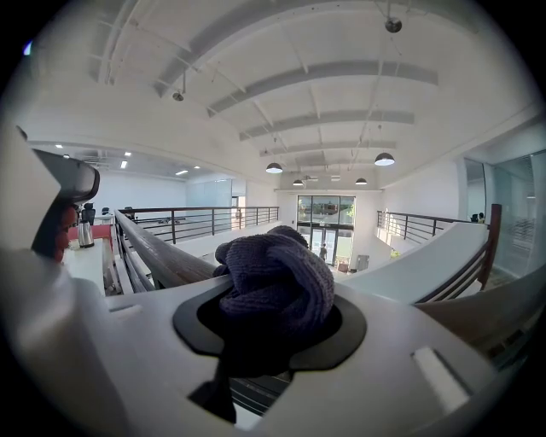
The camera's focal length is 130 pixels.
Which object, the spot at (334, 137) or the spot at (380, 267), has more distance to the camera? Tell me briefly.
The spot at (334, 137), by depth.
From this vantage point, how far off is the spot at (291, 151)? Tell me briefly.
The camera is 4.39 m from the spot at (291, 151).
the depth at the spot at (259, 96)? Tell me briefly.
2.06 m or so.
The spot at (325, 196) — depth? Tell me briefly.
About 6.38 m.
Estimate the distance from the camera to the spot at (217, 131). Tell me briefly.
Maybe 3.13 m.
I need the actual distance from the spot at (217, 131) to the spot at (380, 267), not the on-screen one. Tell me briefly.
I get 4.46 m.
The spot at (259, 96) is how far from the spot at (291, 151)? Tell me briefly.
Around 2.52 m, point to point.
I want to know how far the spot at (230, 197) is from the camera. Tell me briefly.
The camera is 5.35 m from the spot at (230, 197).
